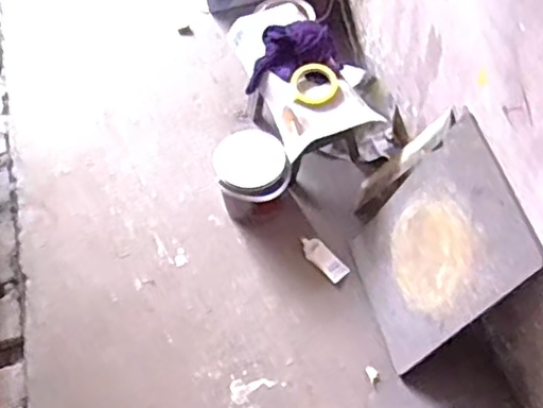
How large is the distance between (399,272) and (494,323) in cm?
20.5

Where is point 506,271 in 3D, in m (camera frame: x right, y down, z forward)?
(0.384, 0.110, 1.066)

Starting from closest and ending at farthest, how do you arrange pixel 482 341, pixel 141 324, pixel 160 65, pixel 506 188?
pixel 506 188 < pixel 482 341 < pixel 141 324 < pixel 160 65

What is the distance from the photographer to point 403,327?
130.6 cm

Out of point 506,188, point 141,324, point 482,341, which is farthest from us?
point 141,324

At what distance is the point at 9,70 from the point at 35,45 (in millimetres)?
111

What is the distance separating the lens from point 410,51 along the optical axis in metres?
1.395

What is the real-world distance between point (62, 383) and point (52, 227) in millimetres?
379

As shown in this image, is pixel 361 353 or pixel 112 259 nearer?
pixel 361 353

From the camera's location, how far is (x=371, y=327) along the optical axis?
4.504 feet

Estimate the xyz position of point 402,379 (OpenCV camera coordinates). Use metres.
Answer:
(0.263, 0.353, 1.313)

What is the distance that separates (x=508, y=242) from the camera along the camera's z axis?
1072mm

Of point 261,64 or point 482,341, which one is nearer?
point 482,341

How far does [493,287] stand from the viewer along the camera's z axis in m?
1.089

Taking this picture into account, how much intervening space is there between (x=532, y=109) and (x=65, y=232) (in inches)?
42.28

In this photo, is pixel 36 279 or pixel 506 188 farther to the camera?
pixel 36 279

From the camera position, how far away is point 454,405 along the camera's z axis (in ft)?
4.292

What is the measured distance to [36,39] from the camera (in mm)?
1955

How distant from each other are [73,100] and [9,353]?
0.683 meters

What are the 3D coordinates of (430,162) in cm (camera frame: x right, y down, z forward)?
(30.4, -8.0, 125.1)

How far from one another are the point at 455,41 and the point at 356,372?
0.670m

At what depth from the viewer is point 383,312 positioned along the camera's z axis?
136.6cm

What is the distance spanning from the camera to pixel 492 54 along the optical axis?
3.399 ft
